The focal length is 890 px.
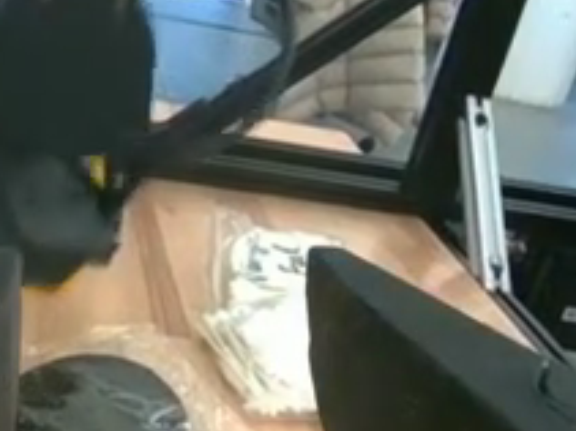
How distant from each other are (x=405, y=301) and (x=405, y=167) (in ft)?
2.21

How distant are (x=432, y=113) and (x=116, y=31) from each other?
1.585 ft

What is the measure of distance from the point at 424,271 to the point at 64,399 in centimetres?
33.0

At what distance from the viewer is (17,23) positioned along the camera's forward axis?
0.874ft

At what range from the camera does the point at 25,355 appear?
0.44 meters

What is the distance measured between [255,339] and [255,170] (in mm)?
254

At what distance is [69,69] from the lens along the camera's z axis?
279 mm

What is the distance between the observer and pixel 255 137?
76.6 centimetres

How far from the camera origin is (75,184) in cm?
34.9

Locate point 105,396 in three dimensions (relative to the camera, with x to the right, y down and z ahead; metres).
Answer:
(-0.087, 0.085, 0.417)

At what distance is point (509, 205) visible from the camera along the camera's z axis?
780 millimetres

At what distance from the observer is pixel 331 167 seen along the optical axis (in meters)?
0.76

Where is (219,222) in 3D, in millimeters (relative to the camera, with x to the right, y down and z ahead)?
(-51, 4, 645)

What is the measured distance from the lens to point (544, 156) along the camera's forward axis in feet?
12.45

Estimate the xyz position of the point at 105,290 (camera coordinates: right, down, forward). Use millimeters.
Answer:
(-107, 44, 514)

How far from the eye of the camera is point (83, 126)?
0.949ft
